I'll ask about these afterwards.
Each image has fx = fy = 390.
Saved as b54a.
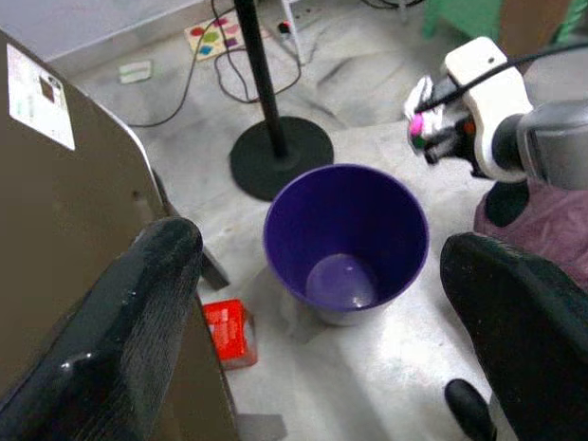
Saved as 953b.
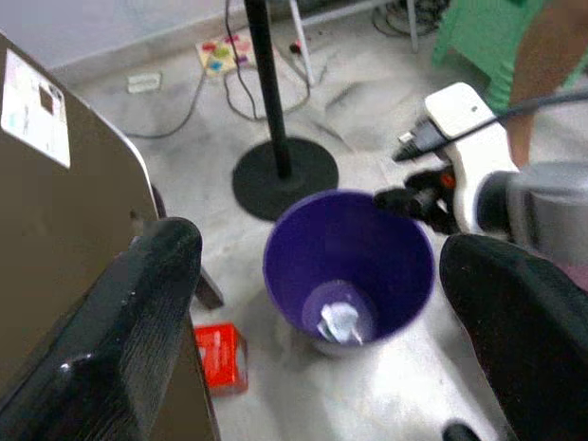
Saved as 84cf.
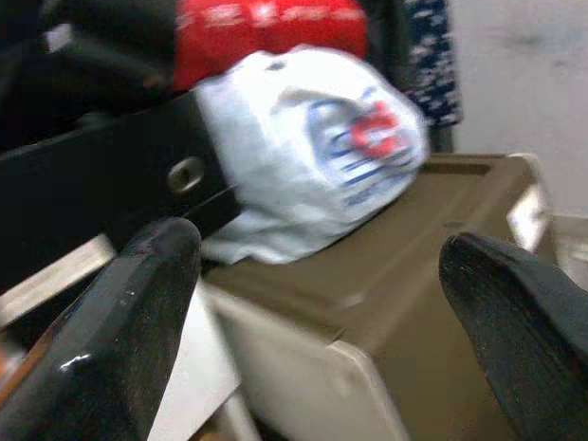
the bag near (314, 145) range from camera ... 407 mm
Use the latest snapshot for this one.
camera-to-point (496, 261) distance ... 76 mm
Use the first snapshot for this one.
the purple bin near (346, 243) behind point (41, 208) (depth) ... 631 mm
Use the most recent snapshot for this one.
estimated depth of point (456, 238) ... 94 mm
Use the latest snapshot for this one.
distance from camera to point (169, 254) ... 77 mm
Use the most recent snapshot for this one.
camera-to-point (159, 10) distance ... 256 mm
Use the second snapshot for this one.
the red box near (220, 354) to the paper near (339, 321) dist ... 258 mm
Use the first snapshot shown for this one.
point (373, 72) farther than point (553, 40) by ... 359 mm
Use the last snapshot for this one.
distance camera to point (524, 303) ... 67 mm
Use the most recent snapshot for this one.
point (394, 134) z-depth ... 445 mm
